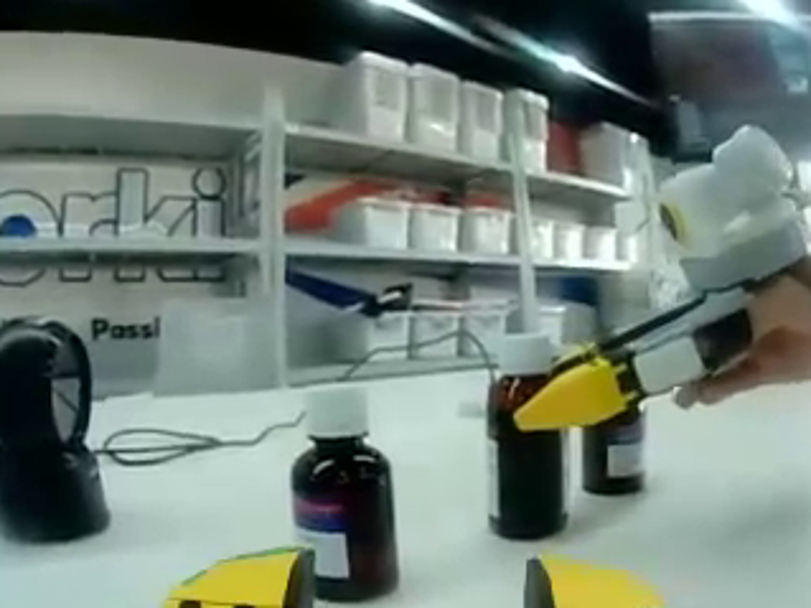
### If a text caption were centered exactly between the small medicine bottle located at [341, 479] and the smaller bottle located at [611, 446], on which side of the caption would the small medicine bottle located at [341, 479] be: right or left?
Left

### Which of the smaller bottle located at [611, 446] or the small medicine bottle located at [341, 479] would a ball rolled straight from the camera at constant speed hit first, if aimed at each in turn?
The small medicine bottle

### Suppose the picture is shown in a mirror. Does the smaller bottle located at [611, 446] then appear on the right?
No

